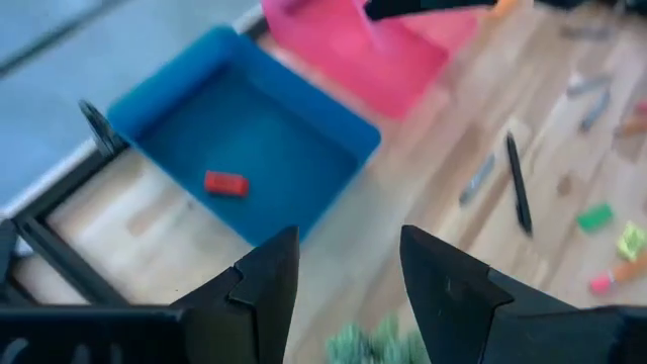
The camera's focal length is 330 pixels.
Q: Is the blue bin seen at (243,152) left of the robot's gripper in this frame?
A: yep
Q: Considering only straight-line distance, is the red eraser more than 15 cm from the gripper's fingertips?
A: yep
